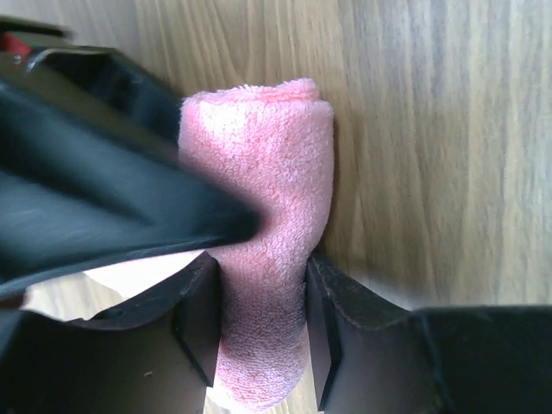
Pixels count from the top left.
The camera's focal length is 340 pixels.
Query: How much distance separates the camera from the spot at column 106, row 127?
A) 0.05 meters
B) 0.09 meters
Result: B)
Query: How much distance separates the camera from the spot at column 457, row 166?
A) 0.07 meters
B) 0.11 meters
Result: B)
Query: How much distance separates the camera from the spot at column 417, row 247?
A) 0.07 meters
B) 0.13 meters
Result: B)
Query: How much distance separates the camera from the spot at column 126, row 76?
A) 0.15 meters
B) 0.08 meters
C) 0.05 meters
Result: A)
